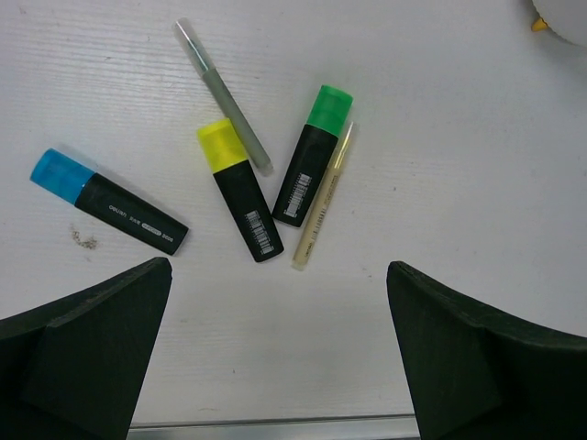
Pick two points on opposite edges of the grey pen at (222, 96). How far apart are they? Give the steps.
Real size ≈ 12.4 cm
Edge pixels: (177, 20), (268, 174)
Size in the image = sqrt((268 - 177)^2 + (174 - 20)^2) = 179 px
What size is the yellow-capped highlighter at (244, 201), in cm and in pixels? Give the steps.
Real size ≈ 10.3 cm
Edge pixels: (213, 124), (268, 259)
Size in the image = sqrt((268 - 213)^2 + (259 - 124)^2) = 146 px
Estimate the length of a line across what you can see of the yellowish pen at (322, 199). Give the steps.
Real size ≈ 12.1 cm
Edge pixels: (297, 269), (352, 121)
Size in the image = sqrt((352 - 297)^2 + (269 - 121)^2) = 158 px
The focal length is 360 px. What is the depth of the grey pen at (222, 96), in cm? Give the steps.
Depth = focal length * real size / size in the image = 360 * 12.4 / 179 = 24.9 cm
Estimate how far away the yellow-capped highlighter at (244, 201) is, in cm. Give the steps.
Depth = focal length * real size / size in the image = 360 * 10.3 / 146 = 25.4 cm
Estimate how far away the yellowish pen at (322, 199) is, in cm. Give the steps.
Depth = focal length * real size / size in the image = 360 * 12.1 / 158 = 27.6 cm
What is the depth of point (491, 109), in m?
0.296
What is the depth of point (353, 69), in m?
0.274
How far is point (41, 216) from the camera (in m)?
0.247
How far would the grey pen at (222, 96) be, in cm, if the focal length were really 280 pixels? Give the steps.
Depth = focal length * real size / size in the image = 280 * 12.4 / 179 = 19.4 cm
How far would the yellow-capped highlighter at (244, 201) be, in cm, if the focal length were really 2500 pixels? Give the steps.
Depth = focal length * real size / size in the image = 2500 * 10.3 / 146 = 176.4 cm
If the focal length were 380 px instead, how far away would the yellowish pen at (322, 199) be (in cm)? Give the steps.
Depth = focal length * real size / size in the image = 380 * 12.1 / 158 = 29.1 cm
